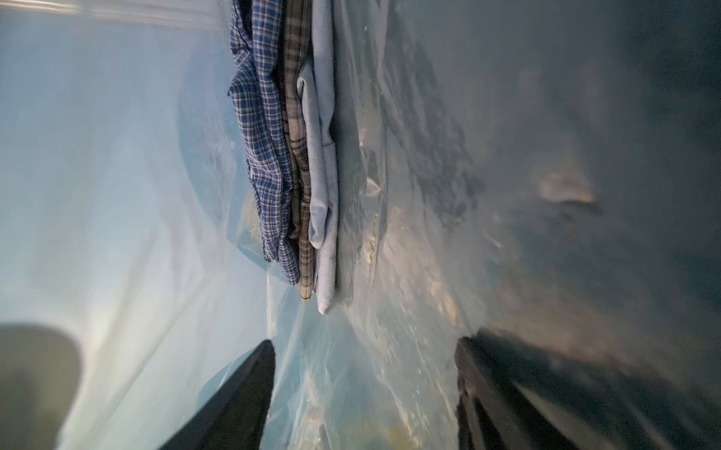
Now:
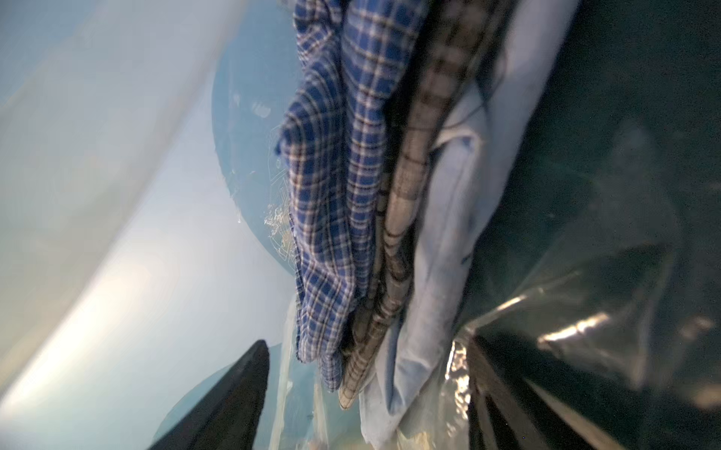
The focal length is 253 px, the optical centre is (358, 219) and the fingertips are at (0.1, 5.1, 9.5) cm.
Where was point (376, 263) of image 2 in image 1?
[292, 163]
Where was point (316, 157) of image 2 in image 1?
[246, 100]
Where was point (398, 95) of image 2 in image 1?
[277, 70]
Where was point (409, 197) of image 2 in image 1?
[294, 117]
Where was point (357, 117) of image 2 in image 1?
[261, 81]
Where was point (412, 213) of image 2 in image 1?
[299, 127]
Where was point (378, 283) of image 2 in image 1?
[297, 177]
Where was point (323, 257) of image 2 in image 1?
[260, 157]
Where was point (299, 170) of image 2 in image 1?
[239, 106]
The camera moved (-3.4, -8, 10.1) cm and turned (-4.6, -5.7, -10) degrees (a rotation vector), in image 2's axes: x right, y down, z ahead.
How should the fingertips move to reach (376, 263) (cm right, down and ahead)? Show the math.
Same point in image 1: (292, 163)
Lens distortion: small, but non-square pixels can throw off triangulation
Depth ≈ 10.9 cm
Right of the camera = (x − centre x) × depth ÷ focal length = (376 − 358) × 10.9 ÷ 253 = 0.8 cm
Down from the camera = (y − centre y) × depth ÷ focal length = (263 − 219) × 10.9 ÷ 253 = 1.9 cm
Offset = (right, down, depth) − fingertips = (0.8, 1.9, 10.9) − (0.1, 5.1, 9.5) = (0.7, -3.2, 1.4) cm
Would closing now pinch that exact spot? no
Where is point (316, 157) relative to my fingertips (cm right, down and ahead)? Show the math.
Same point in image 1: (246, 100)
Lens distortion: small, but non-square pixels can throw off triangulation
Depth ≈ 7.8 cm
Right of the camera = (x − centre x) × depth ÷ focal length = (316 − 358) × 7.8 ÷ 253 = -1.3 cm
Down from the camera = (y − centre y) × depth ÷ focal length = (157 − 219) × 7.8 ÷ 253 = -1.9 cm
Offset = (right, down, depth) − fingertips = (-1.3, -1.9, 7.8) − (0.1, 5.1, 9.5) = (-1.4, -7.0, -1.7) cm
Would closing now pinch that exact spot? no
